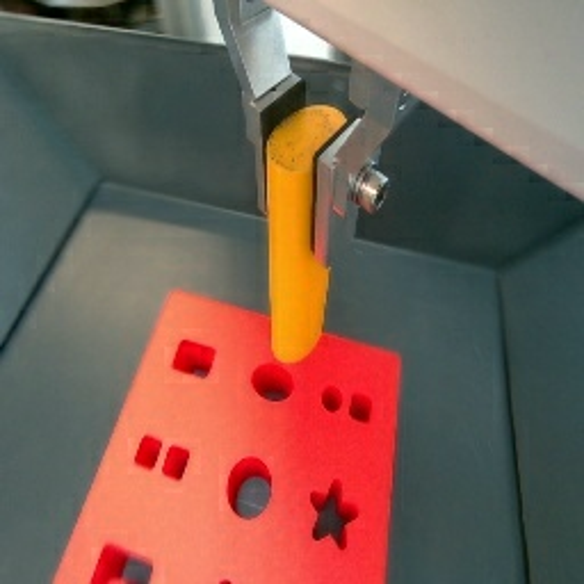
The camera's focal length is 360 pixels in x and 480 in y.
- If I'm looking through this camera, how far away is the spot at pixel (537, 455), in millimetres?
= 312
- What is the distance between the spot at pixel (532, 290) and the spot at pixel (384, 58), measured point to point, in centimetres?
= 38.8
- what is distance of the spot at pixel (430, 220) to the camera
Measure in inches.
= 16.2
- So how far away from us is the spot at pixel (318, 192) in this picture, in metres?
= 0.122
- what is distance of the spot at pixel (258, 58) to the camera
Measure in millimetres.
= 120
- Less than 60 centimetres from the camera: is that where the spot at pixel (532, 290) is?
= Yes.
